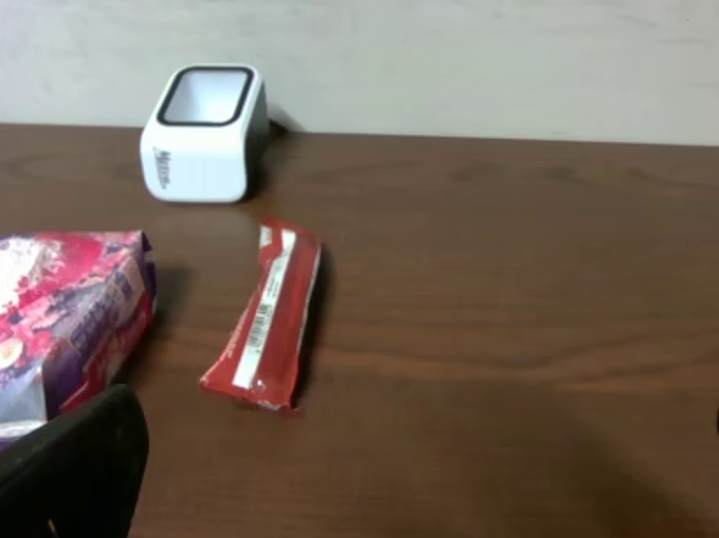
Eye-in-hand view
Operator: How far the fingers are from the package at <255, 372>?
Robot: approximately 21.6 centimeters
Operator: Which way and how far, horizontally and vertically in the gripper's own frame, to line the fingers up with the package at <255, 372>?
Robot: 8.5 centimeters to the left, 12.0 centimeters down
